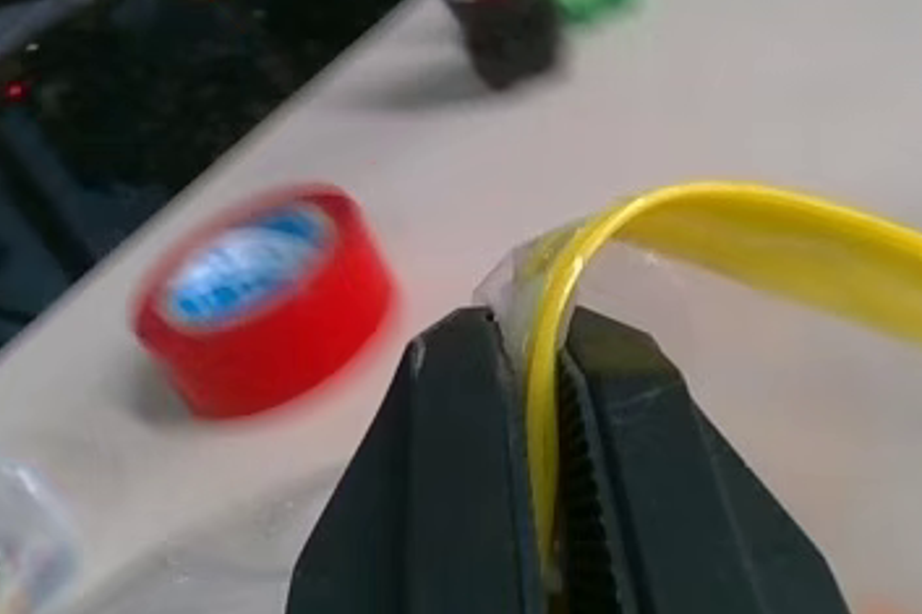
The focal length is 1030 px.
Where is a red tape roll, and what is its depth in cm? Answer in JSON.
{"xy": [270, 299], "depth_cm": 40.4}
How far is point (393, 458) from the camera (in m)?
0.074
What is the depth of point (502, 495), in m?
0.067
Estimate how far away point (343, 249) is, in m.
0.418
